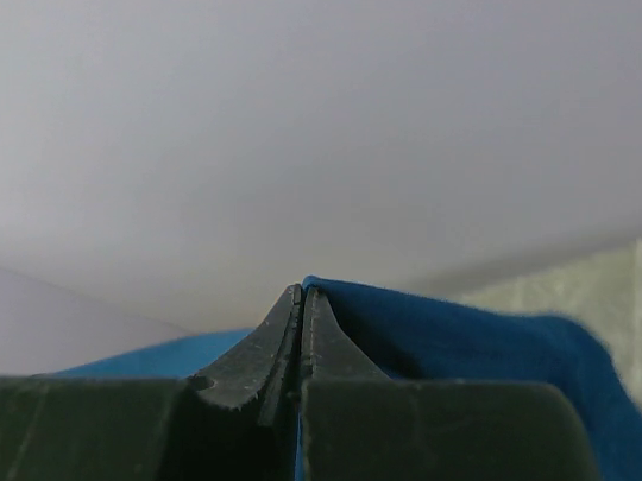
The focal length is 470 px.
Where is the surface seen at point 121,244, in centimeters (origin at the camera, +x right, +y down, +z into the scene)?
(-30.4, 0.5, 71.3)

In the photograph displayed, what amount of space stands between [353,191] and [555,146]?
0.213 m

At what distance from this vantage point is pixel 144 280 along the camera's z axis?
0.830 meters

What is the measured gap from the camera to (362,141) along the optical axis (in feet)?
1.542

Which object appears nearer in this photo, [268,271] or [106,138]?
[106,138]

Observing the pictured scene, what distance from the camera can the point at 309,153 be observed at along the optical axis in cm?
49.3

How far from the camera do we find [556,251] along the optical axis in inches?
23.40

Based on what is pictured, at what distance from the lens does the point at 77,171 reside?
56.2 cm

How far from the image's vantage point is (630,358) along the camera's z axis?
498 millimetres

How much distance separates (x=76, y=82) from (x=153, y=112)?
2.87 inches

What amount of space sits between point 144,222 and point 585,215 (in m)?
0.561

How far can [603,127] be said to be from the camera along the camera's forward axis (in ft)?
1.378

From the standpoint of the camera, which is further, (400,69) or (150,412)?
(400,69)

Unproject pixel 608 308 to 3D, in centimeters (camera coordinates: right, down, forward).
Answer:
(33.4, 7.9, 53.8)

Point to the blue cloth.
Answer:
(455, 336)

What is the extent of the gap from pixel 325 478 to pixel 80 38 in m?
0.461

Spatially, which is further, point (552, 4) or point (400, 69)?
point (400, 69)

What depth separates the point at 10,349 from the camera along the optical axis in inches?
31.56
